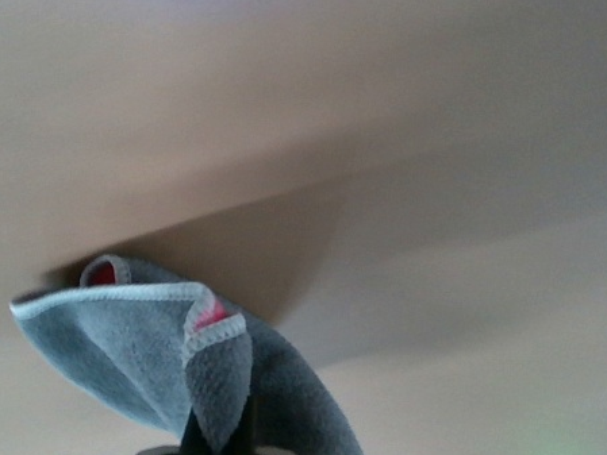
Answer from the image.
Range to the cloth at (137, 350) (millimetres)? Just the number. 177
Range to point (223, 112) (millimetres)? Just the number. 164
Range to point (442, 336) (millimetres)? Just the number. 247
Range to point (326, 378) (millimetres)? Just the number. 258
